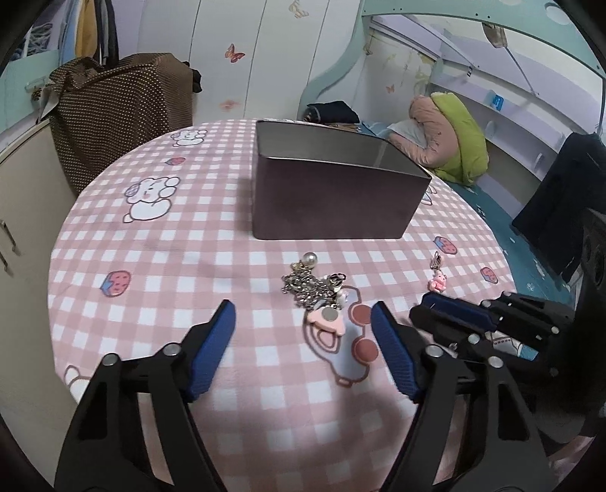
**How wide is the pink charm near (325,318) where the fingers would close on it? Roughly is fine. Tell me briefly.**
Around 15 millimeters across.

**Along its longest axis, how long is the pink charm near (325,318)? Roughly is fine. Tell me briefly.**
22 millimeters.

